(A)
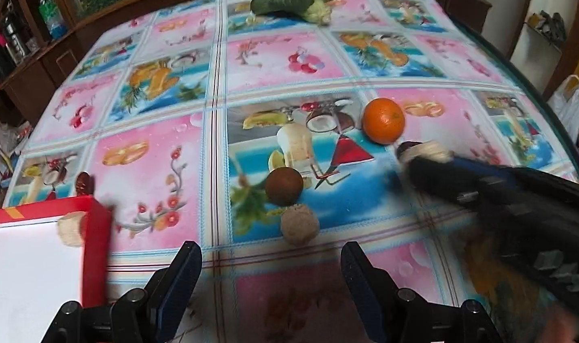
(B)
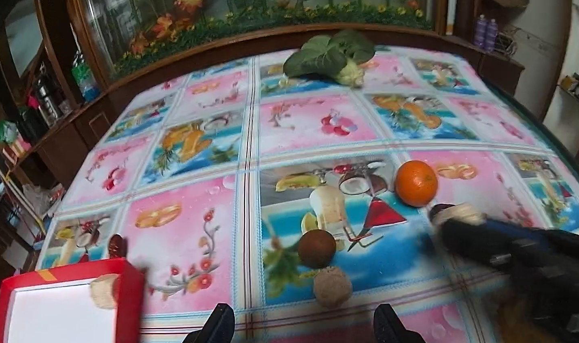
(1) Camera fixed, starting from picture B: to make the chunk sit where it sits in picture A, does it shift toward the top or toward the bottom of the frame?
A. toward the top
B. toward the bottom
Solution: A
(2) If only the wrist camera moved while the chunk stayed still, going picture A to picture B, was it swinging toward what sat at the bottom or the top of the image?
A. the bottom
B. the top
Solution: B
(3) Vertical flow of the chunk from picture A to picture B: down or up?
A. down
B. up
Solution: A
